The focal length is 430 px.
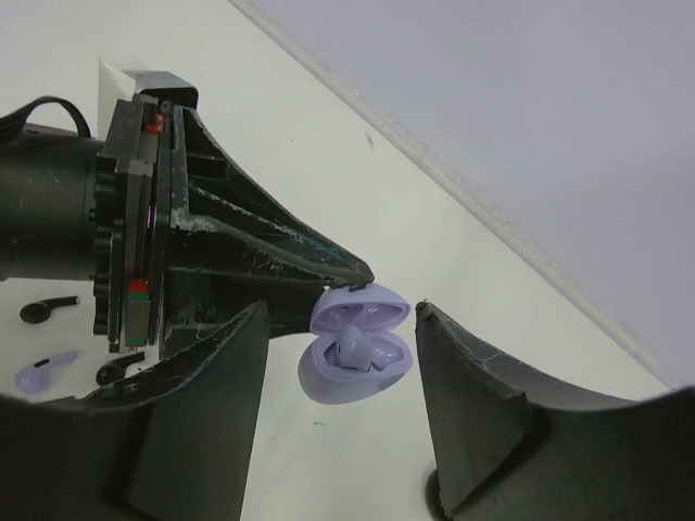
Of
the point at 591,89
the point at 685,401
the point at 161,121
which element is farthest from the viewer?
the point at 591,89

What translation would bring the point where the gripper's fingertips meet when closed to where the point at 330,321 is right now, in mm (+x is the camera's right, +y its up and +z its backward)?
(-5, -7, -16)

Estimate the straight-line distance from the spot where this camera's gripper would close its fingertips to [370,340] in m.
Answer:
0.030

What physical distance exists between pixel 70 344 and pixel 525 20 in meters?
0.520

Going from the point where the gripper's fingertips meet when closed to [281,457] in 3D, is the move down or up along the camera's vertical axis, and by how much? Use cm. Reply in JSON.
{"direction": "down", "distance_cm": 11.7}

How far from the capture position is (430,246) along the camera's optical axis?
50.6 centimetres

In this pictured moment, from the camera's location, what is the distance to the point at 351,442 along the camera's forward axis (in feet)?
1.046

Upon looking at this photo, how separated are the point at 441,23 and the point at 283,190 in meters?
0.279

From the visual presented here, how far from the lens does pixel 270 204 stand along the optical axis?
182mm

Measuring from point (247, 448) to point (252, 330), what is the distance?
0.104 feet

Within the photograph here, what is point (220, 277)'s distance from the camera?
0.554 feet

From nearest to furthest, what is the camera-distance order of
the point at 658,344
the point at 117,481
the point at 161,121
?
1. the point at 117,481
2. the point at 161,121
3. the point at 658,344

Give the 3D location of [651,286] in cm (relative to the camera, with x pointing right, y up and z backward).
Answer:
(39.1, -3.1, -54.0)

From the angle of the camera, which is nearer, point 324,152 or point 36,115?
point 36,115

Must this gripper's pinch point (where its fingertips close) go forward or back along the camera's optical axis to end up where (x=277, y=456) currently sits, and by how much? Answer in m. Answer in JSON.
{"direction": "forward", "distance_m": 0.137}

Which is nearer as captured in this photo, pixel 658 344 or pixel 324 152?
pixel 324 152

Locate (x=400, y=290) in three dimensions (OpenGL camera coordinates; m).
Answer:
(0.055, -0.029, -0.439)

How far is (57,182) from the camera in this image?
0.467 ft

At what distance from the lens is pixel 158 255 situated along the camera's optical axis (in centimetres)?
13.3

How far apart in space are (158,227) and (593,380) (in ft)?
1.814

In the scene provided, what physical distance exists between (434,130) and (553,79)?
0.152m

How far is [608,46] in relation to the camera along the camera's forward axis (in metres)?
0.435

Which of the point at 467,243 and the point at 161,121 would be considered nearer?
the point at 161,121

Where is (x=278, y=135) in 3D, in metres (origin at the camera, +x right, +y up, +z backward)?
(-0.079, 0.145, -0.485)

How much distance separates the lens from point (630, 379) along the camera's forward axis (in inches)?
22.04

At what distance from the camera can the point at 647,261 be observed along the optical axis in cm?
52.6

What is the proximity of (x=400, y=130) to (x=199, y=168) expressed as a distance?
1.491 ft
